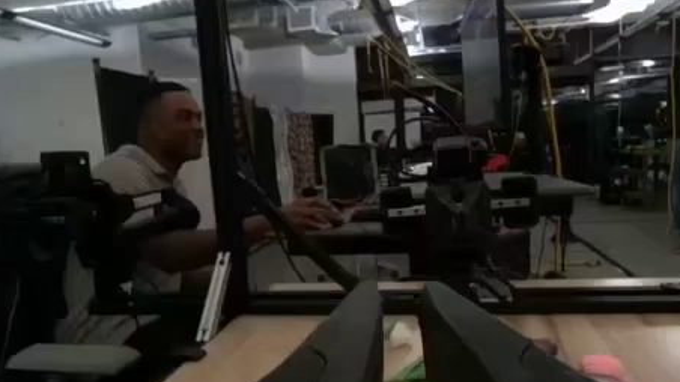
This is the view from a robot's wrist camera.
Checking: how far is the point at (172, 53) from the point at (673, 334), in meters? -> about 5.54 m
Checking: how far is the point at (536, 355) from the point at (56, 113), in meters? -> about 5.49 m
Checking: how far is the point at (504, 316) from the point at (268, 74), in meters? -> about 5.30 m
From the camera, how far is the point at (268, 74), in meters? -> about 5.68 m
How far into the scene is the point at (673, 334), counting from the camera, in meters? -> about 0.60 m
